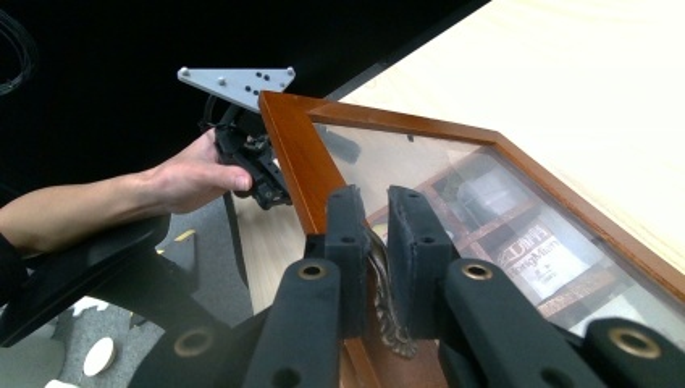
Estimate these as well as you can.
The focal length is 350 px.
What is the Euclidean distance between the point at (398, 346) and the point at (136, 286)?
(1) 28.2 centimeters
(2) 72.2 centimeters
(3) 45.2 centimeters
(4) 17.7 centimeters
3
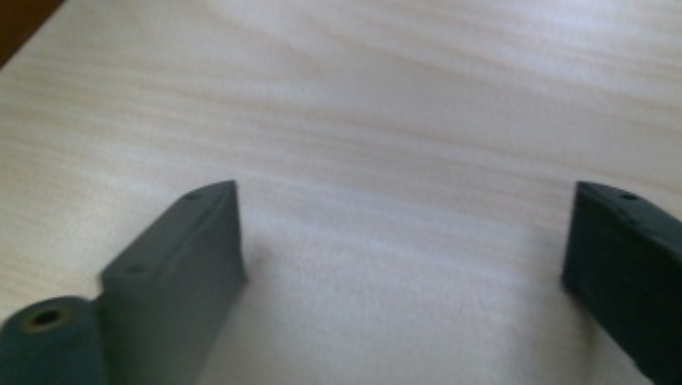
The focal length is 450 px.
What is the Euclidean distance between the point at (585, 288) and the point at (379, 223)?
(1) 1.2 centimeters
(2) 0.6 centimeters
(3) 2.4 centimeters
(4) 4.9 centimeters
4
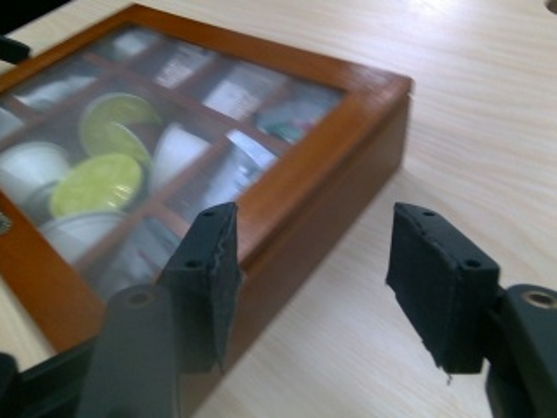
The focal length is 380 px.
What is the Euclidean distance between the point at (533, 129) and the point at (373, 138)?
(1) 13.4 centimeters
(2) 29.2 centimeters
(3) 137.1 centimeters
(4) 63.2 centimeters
1
